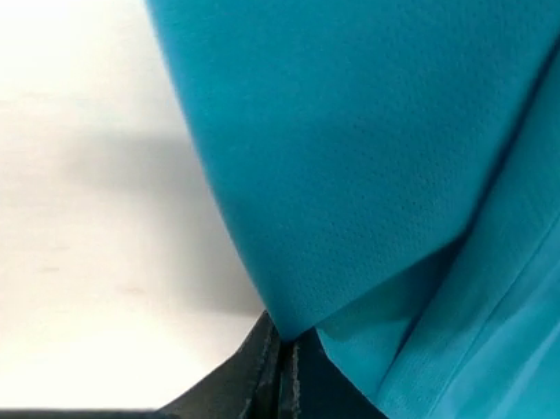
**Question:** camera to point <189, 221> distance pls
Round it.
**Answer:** 13 cm

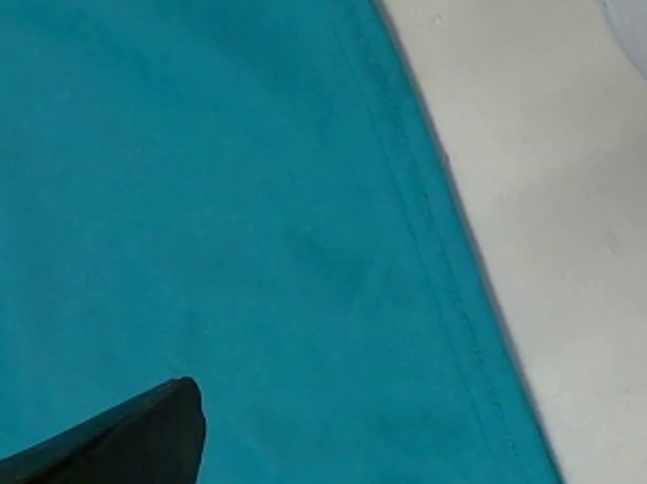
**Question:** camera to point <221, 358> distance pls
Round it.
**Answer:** 30 cm

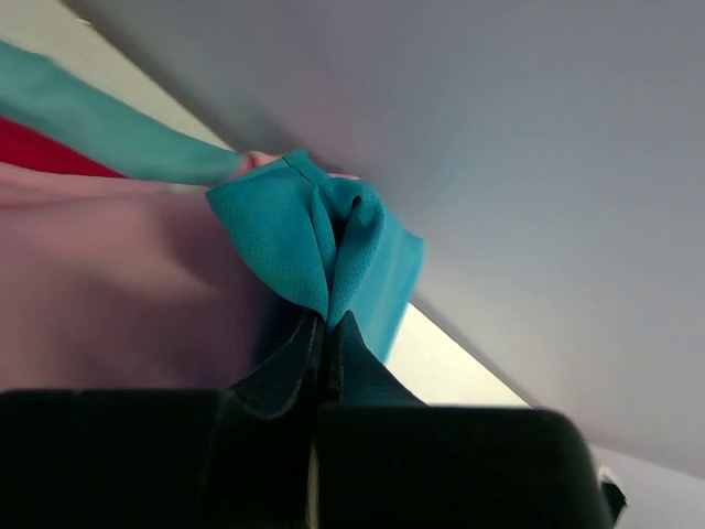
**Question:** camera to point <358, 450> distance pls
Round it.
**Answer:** 3 cm

